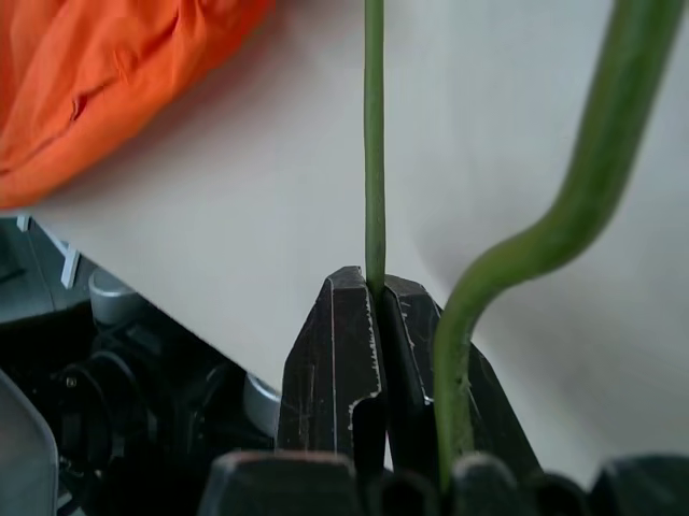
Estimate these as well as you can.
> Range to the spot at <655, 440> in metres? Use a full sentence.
From where the picture was taken, the spot at <655, 440> is about 0.119 meters away.
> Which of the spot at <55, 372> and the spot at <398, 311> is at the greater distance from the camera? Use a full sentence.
When the spot at <55, 372> and the spot at <398, 311> are compared by camera distance, the farther is the spot at <55, 372>.
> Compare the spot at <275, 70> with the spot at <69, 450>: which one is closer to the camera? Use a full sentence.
Measured from the camera, the closer of the spot at <275, 70> and the spot at <69, 450> is the spot at <275, 70>.
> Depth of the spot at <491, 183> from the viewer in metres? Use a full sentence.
The depth of the spot at <491, 183> is 0.132 meters.
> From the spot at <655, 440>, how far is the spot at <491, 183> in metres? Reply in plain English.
Straight-line distance, the spot at <655, 440> to the spot at <491, 183>: 0.087 meters.
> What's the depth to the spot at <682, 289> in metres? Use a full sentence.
The distance from the camera to the spot at <682, 289> is 0.112 meters.
